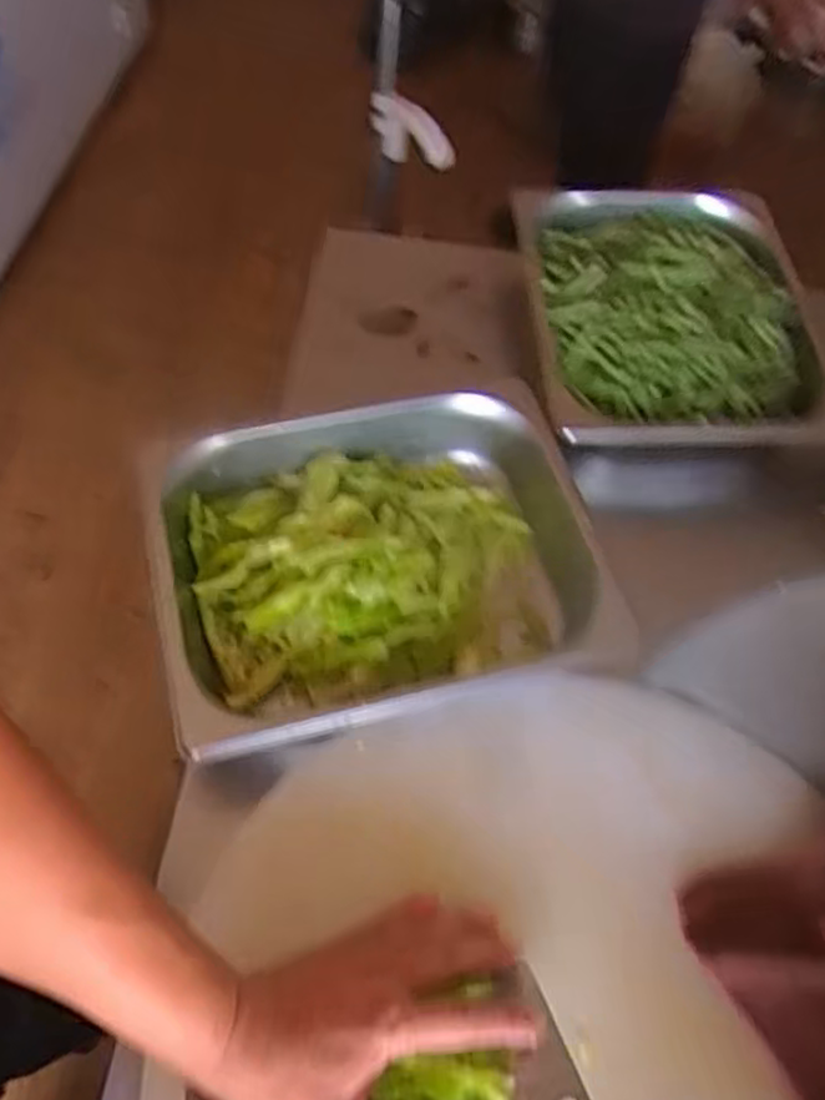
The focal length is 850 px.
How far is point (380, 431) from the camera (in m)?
0.617
